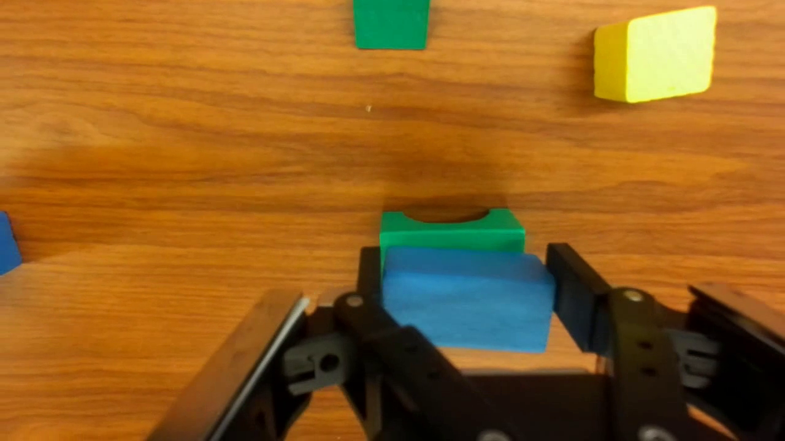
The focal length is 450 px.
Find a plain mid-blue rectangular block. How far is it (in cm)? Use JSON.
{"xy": [473, 296], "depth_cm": 16.0}
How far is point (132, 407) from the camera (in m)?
0.261
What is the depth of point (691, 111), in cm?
19.6
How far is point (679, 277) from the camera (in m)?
0.221
